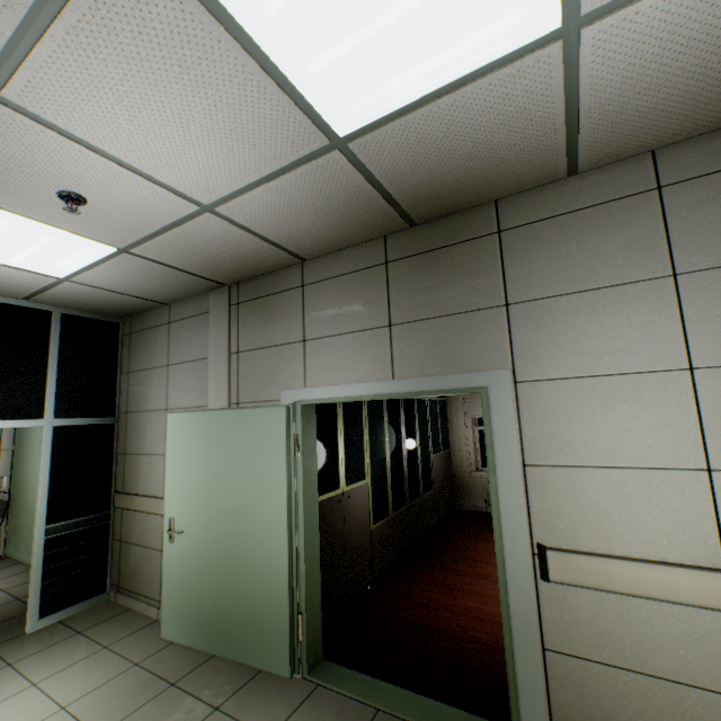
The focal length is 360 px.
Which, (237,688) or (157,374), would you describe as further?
(157,374)

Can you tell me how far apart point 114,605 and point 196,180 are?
4552 mm

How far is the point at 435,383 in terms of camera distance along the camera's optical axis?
7.96 feet

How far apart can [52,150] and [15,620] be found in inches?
186

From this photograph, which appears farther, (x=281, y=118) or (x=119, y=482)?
(x=119, y=482)

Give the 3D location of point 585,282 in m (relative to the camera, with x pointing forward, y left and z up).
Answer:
(2.06, -1.28, 0.45)

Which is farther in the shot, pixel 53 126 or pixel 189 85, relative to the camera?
pixel 53 126

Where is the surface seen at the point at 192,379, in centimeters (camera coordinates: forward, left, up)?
(379, 177, -20)

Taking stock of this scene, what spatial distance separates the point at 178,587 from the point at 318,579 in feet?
4.44

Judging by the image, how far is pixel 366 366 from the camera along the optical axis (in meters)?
2.74

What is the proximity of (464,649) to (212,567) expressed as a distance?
2227mm

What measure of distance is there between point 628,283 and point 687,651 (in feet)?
5.94

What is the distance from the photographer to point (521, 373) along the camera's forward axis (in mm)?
2184

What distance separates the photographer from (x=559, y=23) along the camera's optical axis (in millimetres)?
1269

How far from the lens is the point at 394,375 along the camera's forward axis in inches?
103

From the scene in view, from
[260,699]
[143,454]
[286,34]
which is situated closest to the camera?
[286,34]

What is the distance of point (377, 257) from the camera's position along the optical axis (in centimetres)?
278

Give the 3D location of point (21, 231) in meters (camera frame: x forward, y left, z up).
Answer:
(2.44, 2.29, 0.87)

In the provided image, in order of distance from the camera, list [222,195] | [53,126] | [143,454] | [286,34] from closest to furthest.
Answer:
[286,34] < [53,126] < [222,195] < [143,454]

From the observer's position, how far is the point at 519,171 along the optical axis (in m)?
2.07

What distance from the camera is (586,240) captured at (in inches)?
81.8

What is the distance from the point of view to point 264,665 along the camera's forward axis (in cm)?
279

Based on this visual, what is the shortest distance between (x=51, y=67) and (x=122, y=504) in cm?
422
